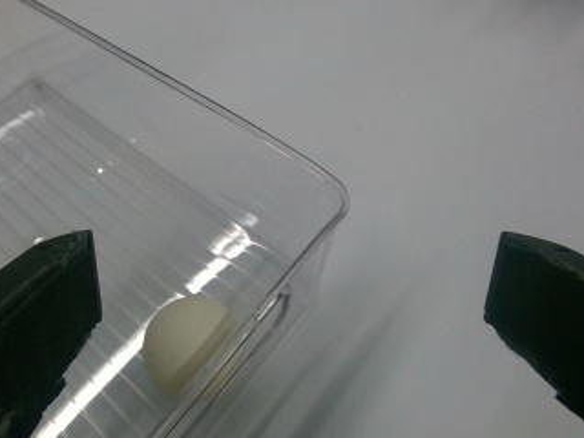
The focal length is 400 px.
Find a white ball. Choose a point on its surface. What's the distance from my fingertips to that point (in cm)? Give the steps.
Where the fingertips would meet: at (291, 245), depth ≈ 11.4 cm
White ball: at (194, 323), depth ≈ 16.2 cm
Ahead = object depth - fingertip depth = 16.2 - 11.4 = 4.8 cm
Right of the fingertips ≈ -3.5 cm
Down from the fingertips ≈ 3.5 cm
Distance = √(ahead² + right² + down²) = √(4.8² + (-3.5)² + 3.5²) = 6.9 cm
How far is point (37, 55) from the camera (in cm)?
30.6
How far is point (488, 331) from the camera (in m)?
0.192
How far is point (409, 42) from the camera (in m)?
0.306
